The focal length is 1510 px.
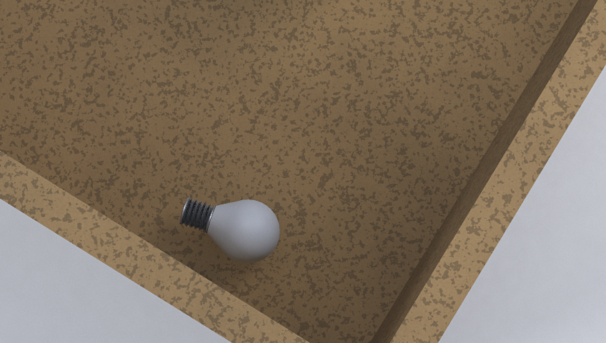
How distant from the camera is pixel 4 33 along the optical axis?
24.66 inches

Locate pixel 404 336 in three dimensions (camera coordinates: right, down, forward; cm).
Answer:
(3.3, 5.4, 49.8)

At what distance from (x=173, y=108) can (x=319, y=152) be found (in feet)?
0.21

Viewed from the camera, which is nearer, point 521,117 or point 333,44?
point 521,117

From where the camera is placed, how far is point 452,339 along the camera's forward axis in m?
0.62

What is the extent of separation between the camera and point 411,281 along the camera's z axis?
0.59 meters

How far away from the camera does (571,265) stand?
0.62m

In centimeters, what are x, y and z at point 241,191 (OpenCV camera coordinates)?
(-2.5, 0.8, 62.0)

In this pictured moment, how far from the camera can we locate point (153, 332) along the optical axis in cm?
61.7

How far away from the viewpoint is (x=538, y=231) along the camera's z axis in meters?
0.62

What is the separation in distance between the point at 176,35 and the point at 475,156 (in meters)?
0.13

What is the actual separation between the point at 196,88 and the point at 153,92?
0.058 feet

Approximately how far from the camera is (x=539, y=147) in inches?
19.89

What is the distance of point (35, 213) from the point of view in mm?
502

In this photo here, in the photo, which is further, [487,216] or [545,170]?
[545,170]

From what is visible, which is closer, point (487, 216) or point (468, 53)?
point (487, 216)

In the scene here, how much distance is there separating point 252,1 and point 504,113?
0.374ft
